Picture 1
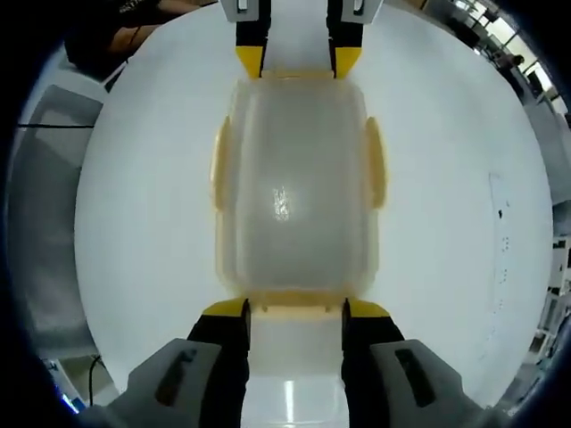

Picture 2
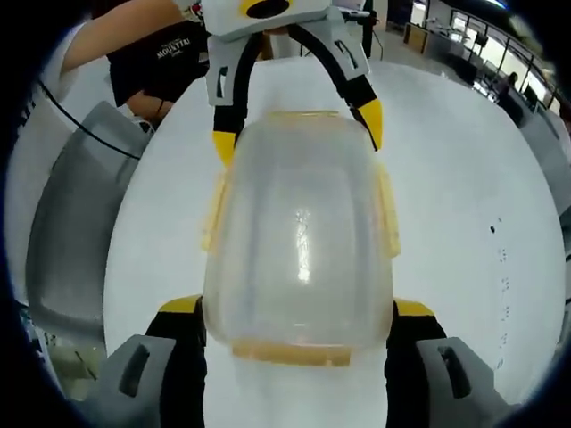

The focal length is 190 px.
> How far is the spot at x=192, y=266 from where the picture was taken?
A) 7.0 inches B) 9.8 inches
A
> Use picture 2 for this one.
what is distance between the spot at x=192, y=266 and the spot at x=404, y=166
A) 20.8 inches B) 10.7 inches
B
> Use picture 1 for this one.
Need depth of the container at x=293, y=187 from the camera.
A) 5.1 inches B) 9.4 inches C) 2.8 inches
A
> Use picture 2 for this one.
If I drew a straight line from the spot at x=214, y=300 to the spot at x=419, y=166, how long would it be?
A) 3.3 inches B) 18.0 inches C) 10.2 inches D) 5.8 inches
C
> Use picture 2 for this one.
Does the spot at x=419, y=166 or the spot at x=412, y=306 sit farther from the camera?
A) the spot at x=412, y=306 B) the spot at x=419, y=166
B
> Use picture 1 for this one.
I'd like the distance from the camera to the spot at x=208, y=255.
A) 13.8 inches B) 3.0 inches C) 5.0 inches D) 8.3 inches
C
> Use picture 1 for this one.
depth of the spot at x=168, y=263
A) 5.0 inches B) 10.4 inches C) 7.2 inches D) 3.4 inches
A
